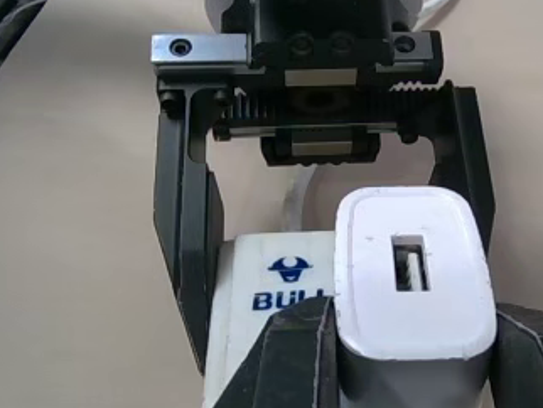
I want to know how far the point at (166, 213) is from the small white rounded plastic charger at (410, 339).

approx 3.5 in

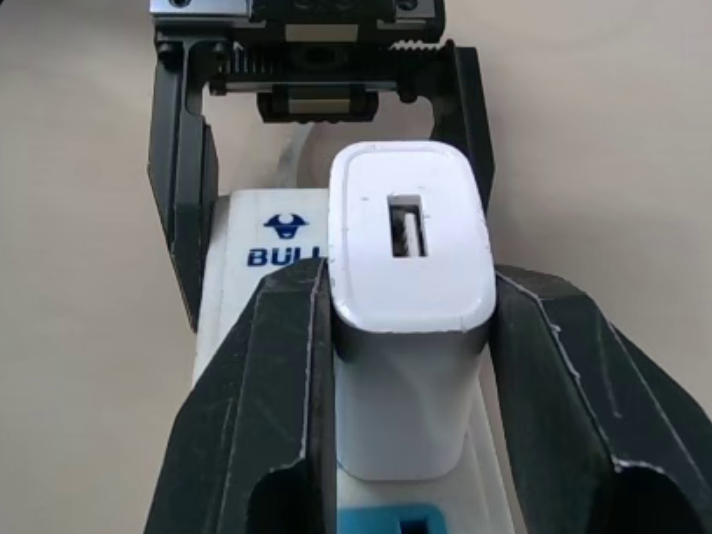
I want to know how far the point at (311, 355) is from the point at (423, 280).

approx 1.0 in

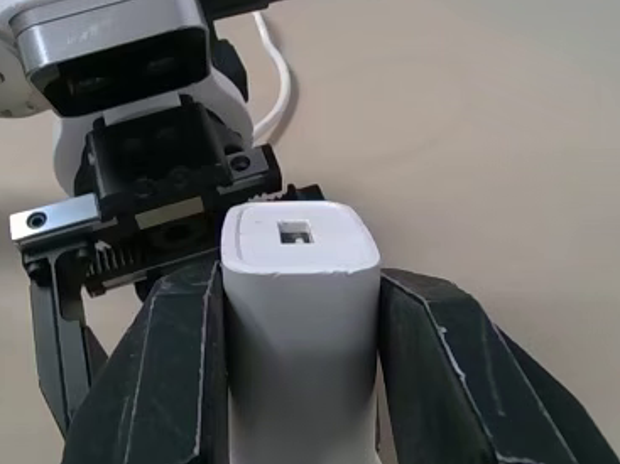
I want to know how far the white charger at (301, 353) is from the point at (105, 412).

approx 1.3 in

